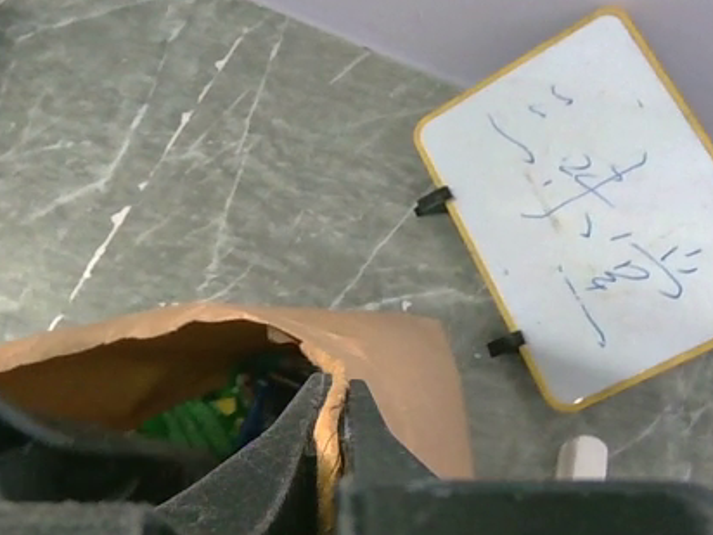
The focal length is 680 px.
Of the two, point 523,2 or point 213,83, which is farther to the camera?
point 213,83

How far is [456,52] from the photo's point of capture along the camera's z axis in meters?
0.695

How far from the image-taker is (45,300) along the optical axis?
55.8cm

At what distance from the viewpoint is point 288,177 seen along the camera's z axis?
2.104ft

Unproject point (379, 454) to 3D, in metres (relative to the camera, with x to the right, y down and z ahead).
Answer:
(0.004, 0.028, 0.101)

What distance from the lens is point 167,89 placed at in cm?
66.4

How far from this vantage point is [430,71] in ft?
2.362

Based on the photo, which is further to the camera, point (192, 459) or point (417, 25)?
point (417, 25)

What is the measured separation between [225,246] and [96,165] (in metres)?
0.141

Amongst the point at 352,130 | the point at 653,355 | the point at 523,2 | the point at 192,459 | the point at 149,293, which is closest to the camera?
the point at 192,459

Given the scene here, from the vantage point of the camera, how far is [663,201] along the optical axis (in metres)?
0.552

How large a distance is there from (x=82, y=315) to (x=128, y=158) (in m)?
0.156

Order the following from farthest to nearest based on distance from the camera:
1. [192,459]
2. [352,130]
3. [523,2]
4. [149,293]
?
[352,130]
[523,2]
[149,293]
[192,459]

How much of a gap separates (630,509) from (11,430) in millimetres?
209

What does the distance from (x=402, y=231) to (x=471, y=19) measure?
0.700ft

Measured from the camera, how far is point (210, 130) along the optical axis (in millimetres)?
651

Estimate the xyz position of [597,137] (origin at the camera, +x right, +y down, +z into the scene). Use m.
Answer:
(0.206, -0.110, 0.582)

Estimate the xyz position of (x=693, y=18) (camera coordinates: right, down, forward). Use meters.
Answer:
(0.279, -0.206, 0.568)

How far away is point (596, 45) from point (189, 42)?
0.388m

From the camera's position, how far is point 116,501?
0.784 feet

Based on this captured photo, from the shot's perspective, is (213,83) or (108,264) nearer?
(108,264)

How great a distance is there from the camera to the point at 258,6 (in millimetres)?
726

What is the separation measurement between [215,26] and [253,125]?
0.126m
